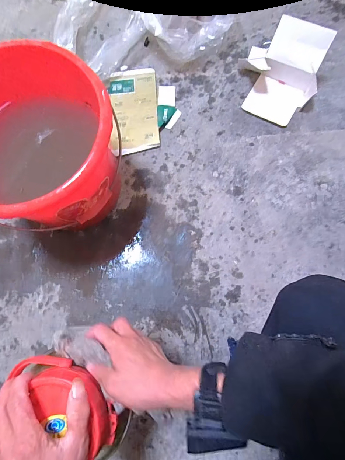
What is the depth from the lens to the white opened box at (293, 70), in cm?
70.3
